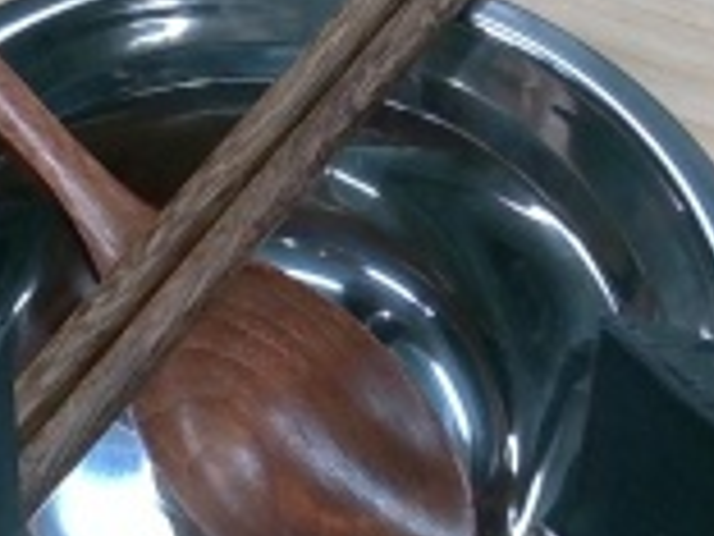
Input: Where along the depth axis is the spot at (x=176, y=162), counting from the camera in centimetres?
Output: 17
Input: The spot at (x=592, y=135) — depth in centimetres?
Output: 15
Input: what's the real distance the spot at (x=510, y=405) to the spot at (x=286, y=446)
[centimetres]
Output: 4
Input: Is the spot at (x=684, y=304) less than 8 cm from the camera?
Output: no
